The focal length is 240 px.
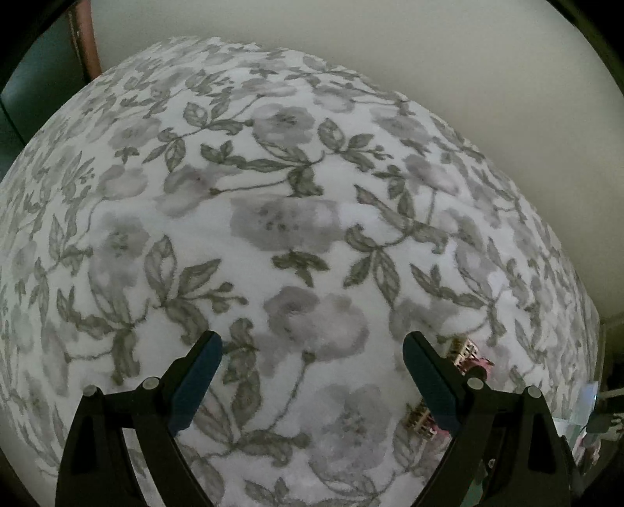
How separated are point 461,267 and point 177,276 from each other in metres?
0.223

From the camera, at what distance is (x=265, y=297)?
14.9cm

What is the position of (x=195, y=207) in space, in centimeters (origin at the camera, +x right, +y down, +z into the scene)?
(-8.3, -4.4, 15.6)

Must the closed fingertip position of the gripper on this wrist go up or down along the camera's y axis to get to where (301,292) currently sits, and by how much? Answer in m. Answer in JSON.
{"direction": "up", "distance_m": 0.019}

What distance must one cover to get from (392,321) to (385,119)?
0.225 meters

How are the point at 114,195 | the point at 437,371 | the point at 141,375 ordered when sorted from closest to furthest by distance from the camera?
the point at 437,371 < the point at 141,375 < the point at 114,195

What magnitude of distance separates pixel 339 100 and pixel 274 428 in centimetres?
32.3

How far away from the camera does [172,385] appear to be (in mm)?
67

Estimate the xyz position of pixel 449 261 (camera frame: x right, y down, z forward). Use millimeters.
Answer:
(118, -6, 179)

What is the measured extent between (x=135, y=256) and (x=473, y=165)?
374 millimetres

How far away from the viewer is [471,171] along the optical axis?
23.2 cm

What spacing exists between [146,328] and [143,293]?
2.4cm

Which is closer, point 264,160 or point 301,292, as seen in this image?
point 301,292

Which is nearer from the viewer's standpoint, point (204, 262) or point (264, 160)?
point (204, 262)

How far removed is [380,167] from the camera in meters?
0.201

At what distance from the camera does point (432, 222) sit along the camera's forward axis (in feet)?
0.627

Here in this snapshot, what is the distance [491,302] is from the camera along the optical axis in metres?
0.175

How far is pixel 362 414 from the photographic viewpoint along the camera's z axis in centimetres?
13.4

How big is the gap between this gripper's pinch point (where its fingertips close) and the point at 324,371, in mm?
33

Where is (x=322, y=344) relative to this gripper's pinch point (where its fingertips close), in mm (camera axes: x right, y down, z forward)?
(8, 13, 15)

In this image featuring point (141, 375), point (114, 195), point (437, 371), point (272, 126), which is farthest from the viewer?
point (272, 126)

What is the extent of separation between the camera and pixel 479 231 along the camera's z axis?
0.201m

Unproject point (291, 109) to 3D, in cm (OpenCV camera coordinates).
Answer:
(-2.0, -16.9, 21.3)

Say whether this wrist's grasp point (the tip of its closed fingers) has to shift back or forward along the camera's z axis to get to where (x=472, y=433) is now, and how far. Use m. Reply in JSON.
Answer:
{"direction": "back", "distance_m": 0.086}

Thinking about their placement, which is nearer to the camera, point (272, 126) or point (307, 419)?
point (307, 419)

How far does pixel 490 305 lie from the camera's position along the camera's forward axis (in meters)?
0.174

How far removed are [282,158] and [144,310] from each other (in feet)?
0.526
